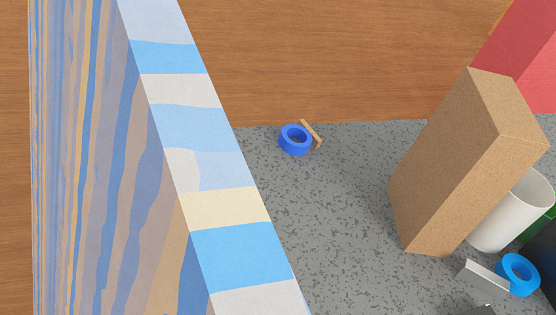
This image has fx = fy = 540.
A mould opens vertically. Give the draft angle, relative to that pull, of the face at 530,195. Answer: 2 deg
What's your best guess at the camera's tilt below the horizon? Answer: 43 deg
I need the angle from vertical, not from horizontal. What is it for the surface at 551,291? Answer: 0 deg
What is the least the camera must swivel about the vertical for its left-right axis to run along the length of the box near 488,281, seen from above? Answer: 25 deg
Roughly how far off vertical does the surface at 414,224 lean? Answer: 0 deg
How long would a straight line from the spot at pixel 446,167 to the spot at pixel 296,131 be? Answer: 242 mm
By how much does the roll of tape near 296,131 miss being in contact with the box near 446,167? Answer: 129 mm
